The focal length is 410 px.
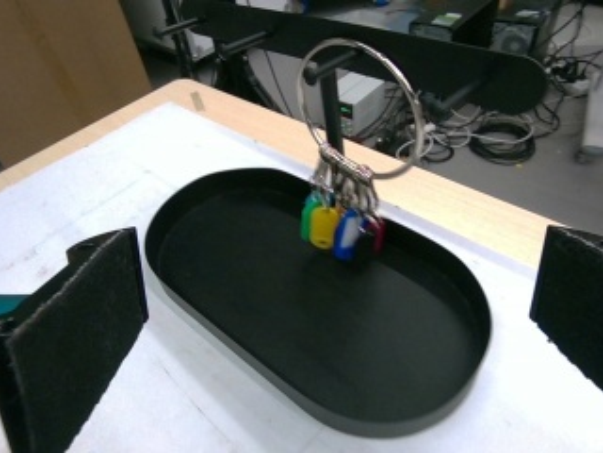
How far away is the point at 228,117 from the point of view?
582 mm

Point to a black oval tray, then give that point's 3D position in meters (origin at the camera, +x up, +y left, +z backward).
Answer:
[272, 376], at (-0.097, 0.019, -0.264)

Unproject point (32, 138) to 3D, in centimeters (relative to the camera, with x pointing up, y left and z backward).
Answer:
(37.0, 113.5, -169.7)

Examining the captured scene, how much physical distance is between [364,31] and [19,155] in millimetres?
1932

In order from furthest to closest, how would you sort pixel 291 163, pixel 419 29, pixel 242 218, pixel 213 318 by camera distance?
pixel 419 29 > pixel 291 163 > pixel 242 218 > pixel 213 318

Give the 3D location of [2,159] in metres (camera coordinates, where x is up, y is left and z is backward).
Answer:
(0.277, 1.235, -1.657)

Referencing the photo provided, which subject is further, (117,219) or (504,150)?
(504,150)

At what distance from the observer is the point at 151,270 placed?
0.333m

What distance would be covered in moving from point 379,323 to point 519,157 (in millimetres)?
1349

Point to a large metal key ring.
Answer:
(357, 104)

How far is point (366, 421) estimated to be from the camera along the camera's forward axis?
235 mm

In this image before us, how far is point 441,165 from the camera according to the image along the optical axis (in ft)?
4.775

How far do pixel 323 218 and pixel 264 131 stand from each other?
25.0cm

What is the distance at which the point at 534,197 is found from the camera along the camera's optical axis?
51.14 inches

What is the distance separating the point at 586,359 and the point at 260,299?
10.57 inches

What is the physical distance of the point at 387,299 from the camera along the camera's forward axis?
31.8cm

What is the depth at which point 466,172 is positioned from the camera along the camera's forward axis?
1.418 metres

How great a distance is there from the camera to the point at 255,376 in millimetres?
287

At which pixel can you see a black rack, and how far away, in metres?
[421, 51], 0.192 metres

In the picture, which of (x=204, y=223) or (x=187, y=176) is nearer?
(x=204, y=223)
